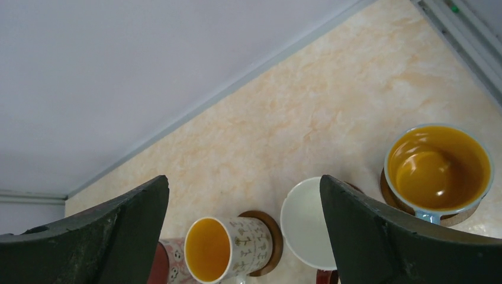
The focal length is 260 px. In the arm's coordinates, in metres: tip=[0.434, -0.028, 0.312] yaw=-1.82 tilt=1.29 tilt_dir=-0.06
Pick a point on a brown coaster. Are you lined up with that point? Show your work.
Brown coaster: pixel (257, 214)
Going straight down, the gripper lands at: (354, 216)
Error right in the picture: about -0.163 m
Error up in the picture: about 0.011 m
Picture right, in the arm's axes = (cos(yaw), sin(yaw)) = (cos(-1.82), sin(-1.82)) = (-0.247, -0.969)
Picture up, in the arm's axes = (-sin(yaw), cos(yaw)) = (0.969, -0.247)
Move = error right * picture right + error up * picture up = -0.163 * (-0.247, -0.969) + 0.011 * (0.969, -0.247) = (0.051, 0.155) m
New position = tip + move = (0.434, -0.028) + (0.051, 0.155) = (0.485, 0.127) m
Distance to move = sqrt(0.051^2 + 0.155^2) = 0.163 m
Lined up (within 0.02 m)? 0.163 >= 0.02, so no
